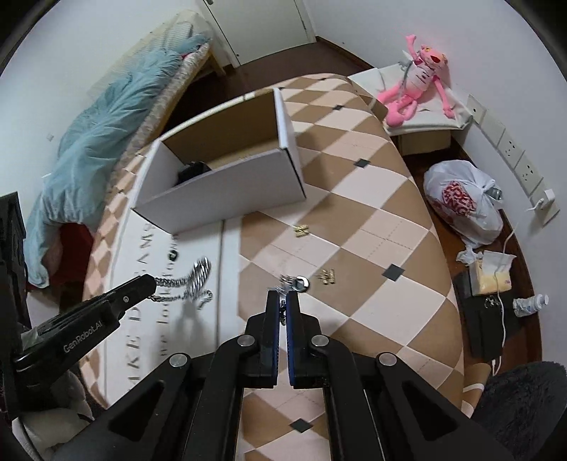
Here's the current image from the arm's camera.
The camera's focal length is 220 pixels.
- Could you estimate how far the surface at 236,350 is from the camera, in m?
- ~0.072 m
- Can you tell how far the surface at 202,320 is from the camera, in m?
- ~0.196 m
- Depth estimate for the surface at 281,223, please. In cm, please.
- ~21.3 cm
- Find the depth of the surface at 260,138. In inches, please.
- ~10.7 in
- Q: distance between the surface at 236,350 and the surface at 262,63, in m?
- ~2.330 m
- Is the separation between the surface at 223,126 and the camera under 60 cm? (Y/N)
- Y
